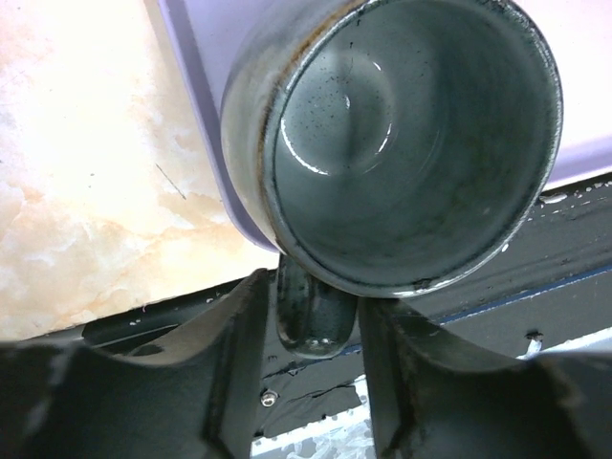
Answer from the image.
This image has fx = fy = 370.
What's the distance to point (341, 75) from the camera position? 0.146 m
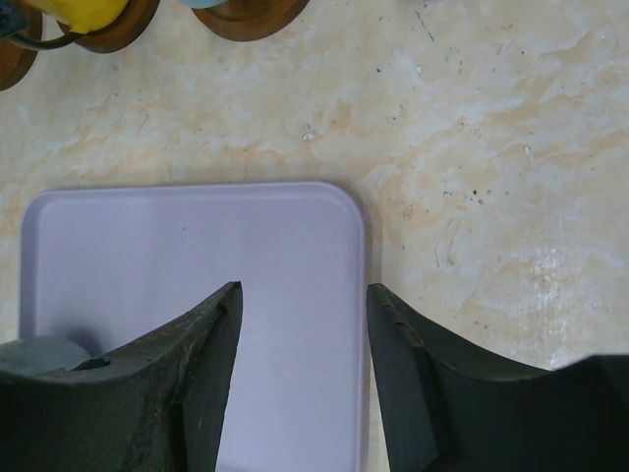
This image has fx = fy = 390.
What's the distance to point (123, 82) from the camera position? 0.321 m
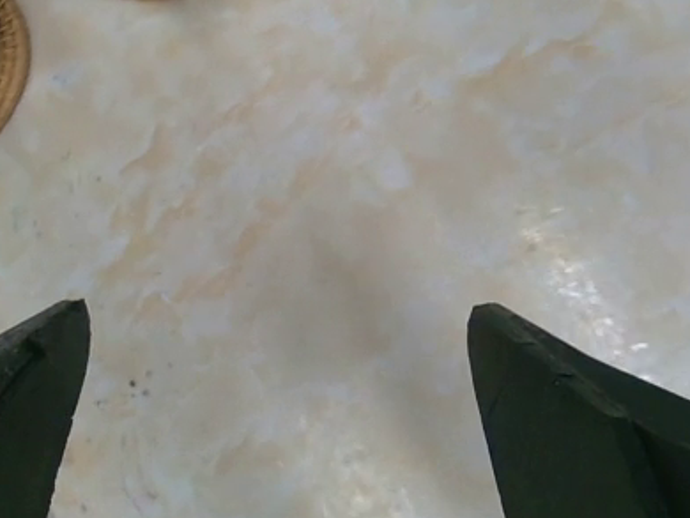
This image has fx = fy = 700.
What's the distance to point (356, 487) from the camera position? 0.268 m
